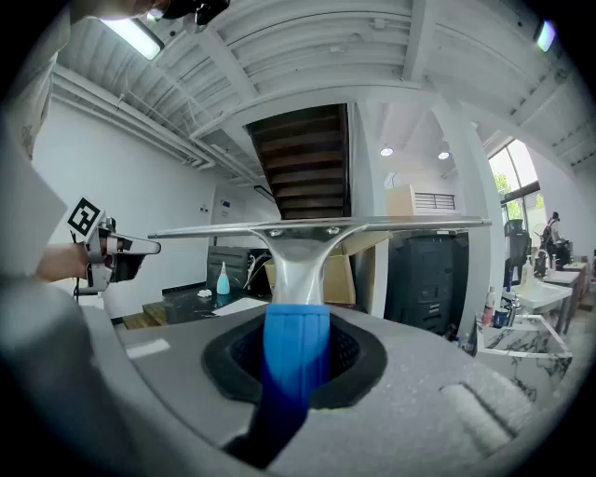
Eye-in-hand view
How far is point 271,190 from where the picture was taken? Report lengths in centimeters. 229.0 centimeters
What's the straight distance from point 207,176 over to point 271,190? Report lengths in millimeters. 1420 millimeters
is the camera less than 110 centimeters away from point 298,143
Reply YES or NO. NO
